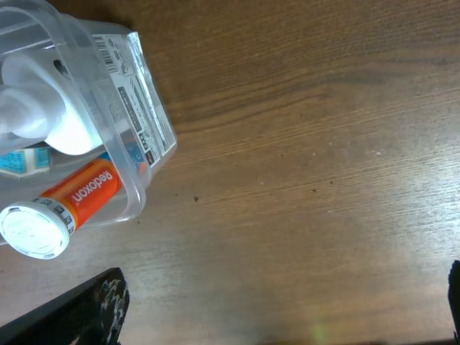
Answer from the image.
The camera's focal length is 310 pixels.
[request] Along the approach vector, what's the offset from the TCP to the container near x=19, y=27, in cm?
[reply] 11.1 cm
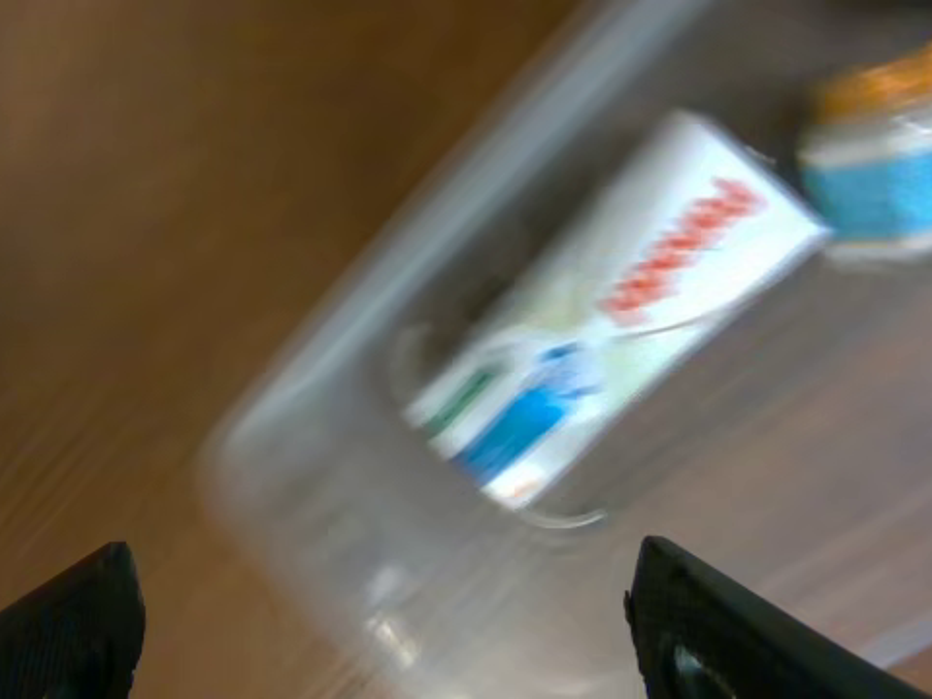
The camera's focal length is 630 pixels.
[request] Along the approach vector, what's the offset from the TCP to the container near x=465, y=599, in cm?
[reply] 11.8 cm
